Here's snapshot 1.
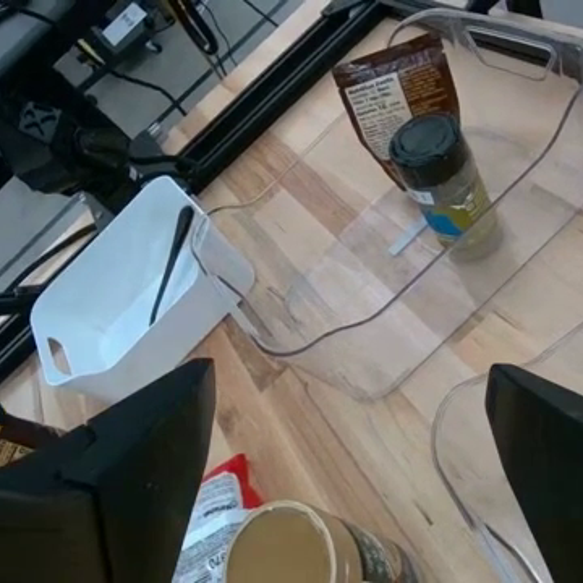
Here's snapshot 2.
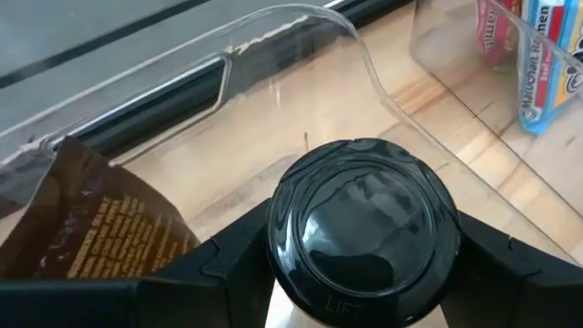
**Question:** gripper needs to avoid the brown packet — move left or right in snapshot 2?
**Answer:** Right

